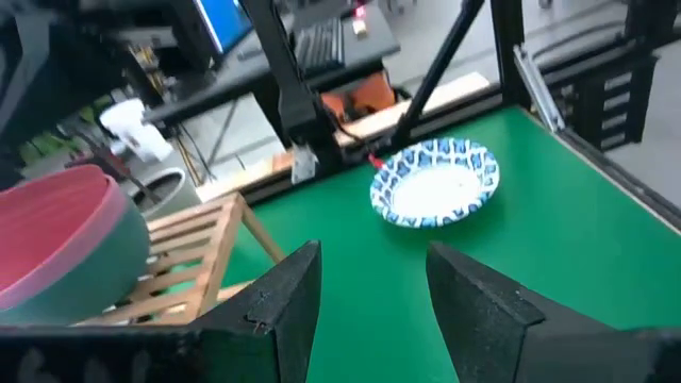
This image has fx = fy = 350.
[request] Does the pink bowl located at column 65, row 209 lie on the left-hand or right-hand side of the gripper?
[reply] left
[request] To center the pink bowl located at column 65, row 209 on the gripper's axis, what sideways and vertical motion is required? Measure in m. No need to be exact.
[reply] left: 0.29 m, then down: 0.07 m
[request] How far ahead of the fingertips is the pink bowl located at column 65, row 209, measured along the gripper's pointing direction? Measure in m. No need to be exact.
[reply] 0.21 m
